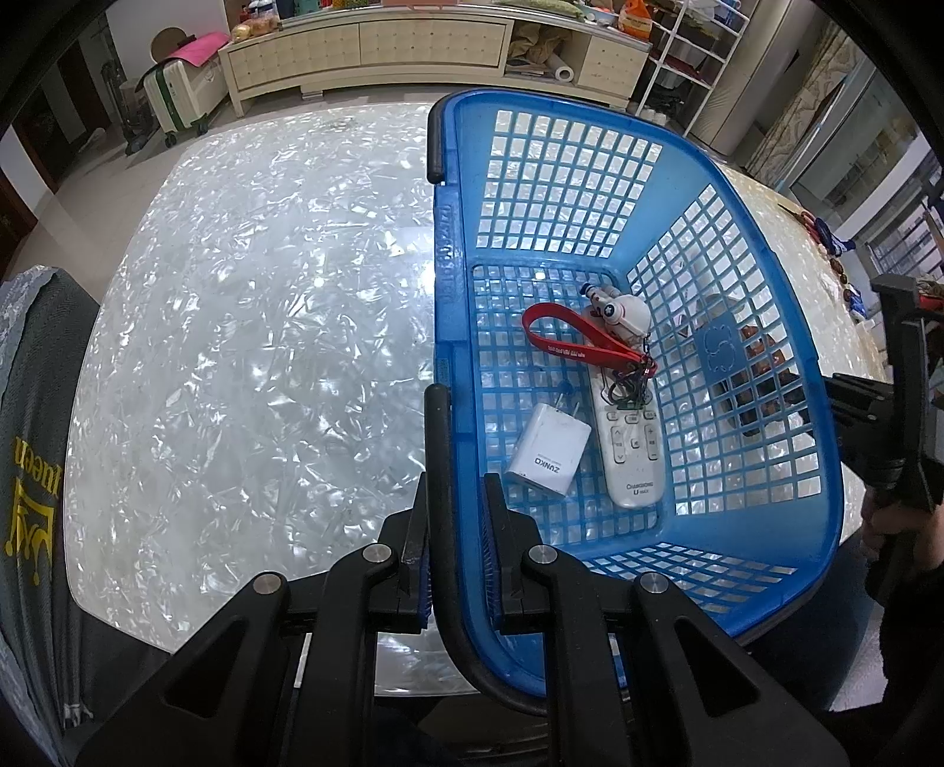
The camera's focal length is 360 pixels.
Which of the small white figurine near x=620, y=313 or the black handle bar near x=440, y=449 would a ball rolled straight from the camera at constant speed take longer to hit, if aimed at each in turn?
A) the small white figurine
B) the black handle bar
A
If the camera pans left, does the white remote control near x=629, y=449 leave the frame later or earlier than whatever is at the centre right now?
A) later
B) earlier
B
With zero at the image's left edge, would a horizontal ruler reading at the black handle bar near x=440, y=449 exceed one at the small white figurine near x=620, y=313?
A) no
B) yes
A
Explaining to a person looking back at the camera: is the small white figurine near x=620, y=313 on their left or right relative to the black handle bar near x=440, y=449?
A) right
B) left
B
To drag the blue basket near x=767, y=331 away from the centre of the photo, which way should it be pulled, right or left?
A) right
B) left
A
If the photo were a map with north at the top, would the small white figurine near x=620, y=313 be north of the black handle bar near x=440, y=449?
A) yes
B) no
A
